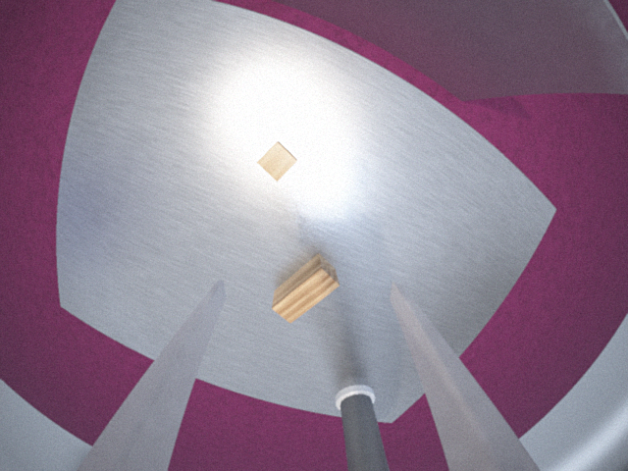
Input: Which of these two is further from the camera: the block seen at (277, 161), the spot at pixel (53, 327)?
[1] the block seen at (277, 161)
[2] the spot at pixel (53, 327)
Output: [2] the spot at pixel (53, 327)
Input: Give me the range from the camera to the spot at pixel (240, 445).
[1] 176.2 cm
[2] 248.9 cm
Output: [1] 176.2 cm
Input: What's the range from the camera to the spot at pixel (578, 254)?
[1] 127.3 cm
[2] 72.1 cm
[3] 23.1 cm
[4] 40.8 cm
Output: [1] 127.3 cm
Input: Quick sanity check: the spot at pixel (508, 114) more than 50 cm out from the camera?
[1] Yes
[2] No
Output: [1] Yes
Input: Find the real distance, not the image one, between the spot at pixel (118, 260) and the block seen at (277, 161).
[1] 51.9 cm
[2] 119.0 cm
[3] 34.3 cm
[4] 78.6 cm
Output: [3] 34.3 cm
